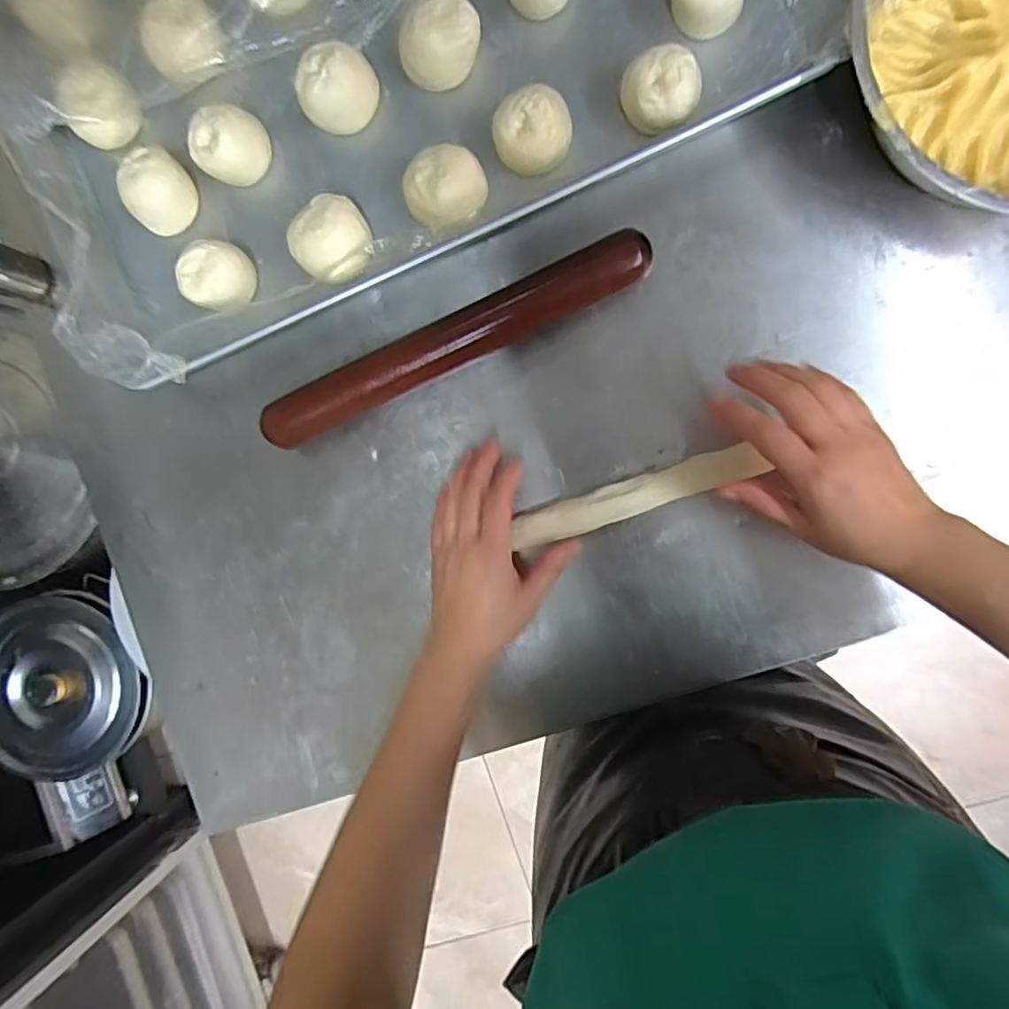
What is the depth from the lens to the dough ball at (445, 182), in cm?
46.8
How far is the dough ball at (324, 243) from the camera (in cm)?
48.1
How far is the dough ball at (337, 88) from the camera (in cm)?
47.5
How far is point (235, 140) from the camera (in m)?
0.470
